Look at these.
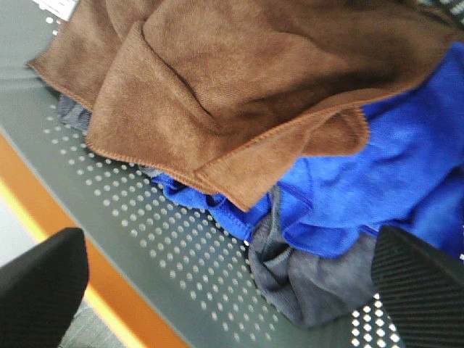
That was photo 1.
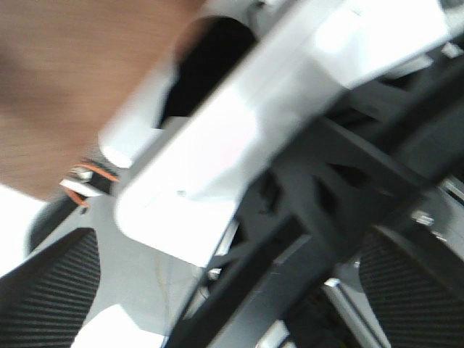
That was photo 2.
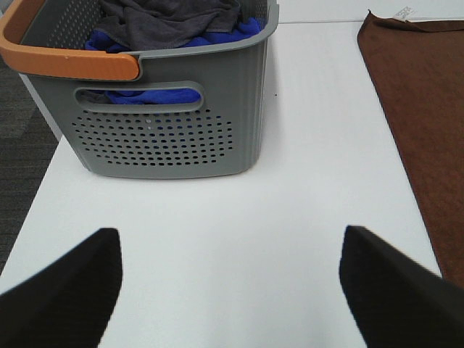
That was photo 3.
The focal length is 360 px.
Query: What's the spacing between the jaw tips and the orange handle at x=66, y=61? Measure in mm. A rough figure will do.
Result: ~255 mm
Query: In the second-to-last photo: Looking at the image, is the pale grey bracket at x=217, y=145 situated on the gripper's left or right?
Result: Left
